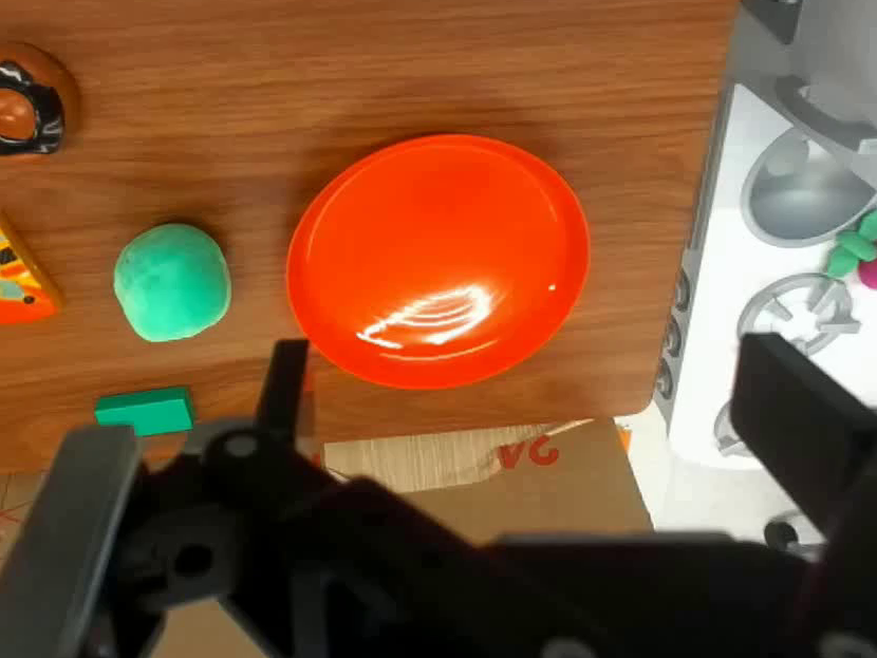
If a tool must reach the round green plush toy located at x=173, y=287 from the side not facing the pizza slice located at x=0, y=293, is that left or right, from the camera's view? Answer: right
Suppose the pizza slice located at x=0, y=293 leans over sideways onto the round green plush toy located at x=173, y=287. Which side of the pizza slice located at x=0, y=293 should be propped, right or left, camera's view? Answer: right
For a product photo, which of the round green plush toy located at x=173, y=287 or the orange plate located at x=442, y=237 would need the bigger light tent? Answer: the orange plate
